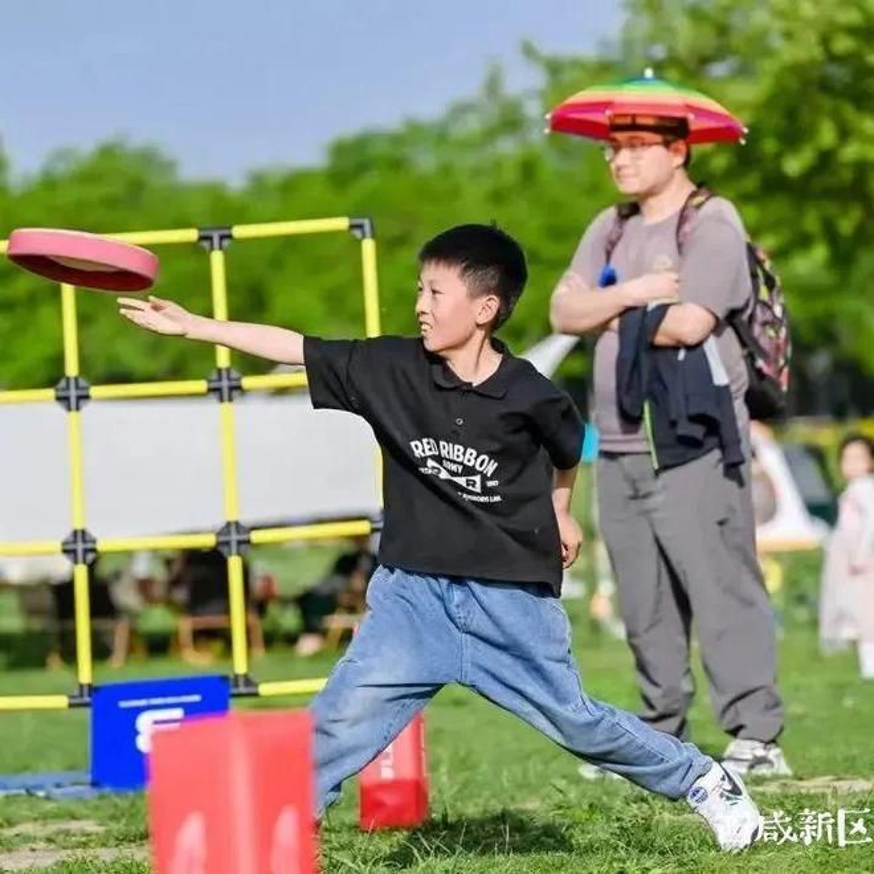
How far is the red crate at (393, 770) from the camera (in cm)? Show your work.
Edge pixels: (417, 715), (420, 824)
Physical size: about 31.8 cm
Apparent size = sqrt((420 - 417)^2 + (824 - 715)^2) = 109 px
Focal length: about 4150 px
Distance = focal length * physical size / apparent size = 4150 * 31.8 / 109 = 1210.7 cm
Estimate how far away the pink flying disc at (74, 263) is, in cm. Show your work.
Edge pixels: (7, 245), (158, 273)
Physical size: about 37.6 cm
Apparent size = sqrt((158 - 7)^2 + (273 - 245)^2) = 154 px
Distance = focal length * physical size / apparent size = 4150 * 37.6 / 154 = 1013.2 cm
